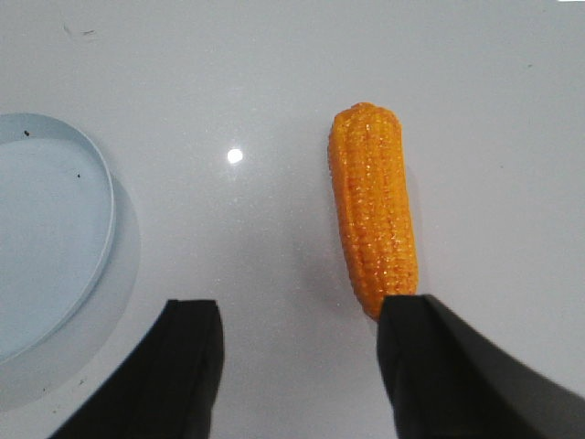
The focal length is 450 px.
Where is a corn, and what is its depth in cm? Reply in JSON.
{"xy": [366, 162], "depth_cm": 25.9}
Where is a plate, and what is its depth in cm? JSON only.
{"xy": [58, 206], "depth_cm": 32.1}
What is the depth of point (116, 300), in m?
0.289
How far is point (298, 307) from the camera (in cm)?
27.5
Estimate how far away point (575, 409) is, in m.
0.069
